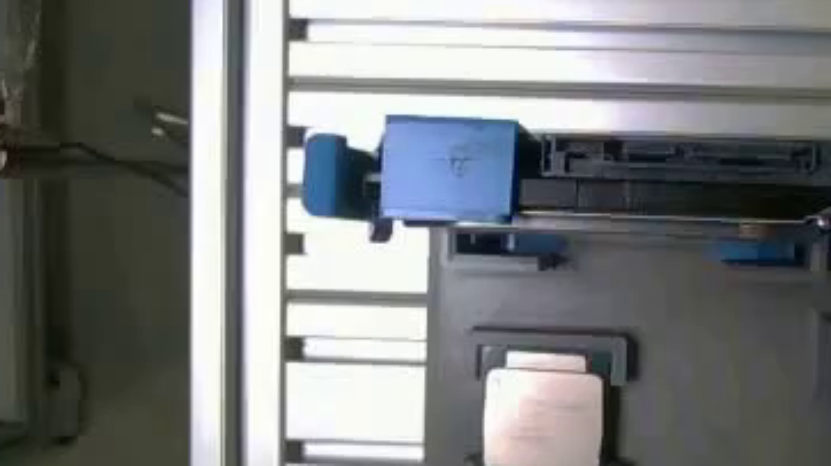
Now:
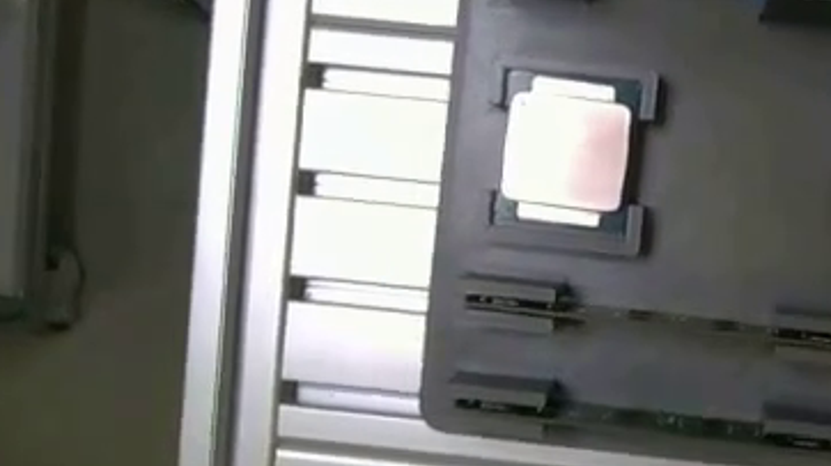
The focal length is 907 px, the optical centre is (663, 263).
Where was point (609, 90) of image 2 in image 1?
[580, 360]
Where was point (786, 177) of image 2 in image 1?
[758, 422]
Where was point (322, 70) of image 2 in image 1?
[301, 338]
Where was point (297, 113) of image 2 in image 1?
[280, 383]
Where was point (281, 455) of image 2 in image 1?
out of view
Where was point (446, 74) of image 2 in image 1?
[422, 338]
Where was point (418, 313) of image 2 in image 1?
out of view
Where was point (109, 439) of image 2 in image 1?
out of view
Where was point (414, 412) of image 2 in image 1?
out of view
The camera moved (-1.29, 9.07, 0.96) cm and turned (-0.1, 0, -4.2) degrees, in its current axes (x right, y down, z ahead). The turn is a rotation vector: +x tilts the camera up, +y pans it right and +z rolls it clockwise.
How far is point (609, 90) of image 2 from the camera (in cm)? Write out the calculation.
Match in image 1: (580, 360)
Lens distortion: small
Without the rotation = (580, 360) rotated by (0.1, 0, 4.2) degrees = (573, 352)
Disparity in y = 352 - 90 = 262 px
Pixels from centre = 352 - 263 = 89 px
Depth = (focal length * move down - pixels from centre * move ahead) / disparity = (907 * 9.07 - 89 * 0.96) / 262 = (8226.49 - 85.44) / 262 = 8141.05 / 262 = 31.1 cm
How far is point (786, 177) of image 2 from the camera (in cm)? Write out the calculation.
Match in image 1: (758, 422)
Lens distortion: small
Without the rotation = (758, 422) rotated by (0.1, 0, 4.2) degrees = (746, 427)
Disparity in y = 427 - 177 = 250 px
Pixels from centre = 427 - 263 = 164 px
Depth = (focal length * move down - pixels from centre * move ahead) / disparity = (907 * 9.07 - 164 * 0.96) / 250 = (8226.49 - 157.44) / 250 = 8069.05 / 250 = 32.3 cm
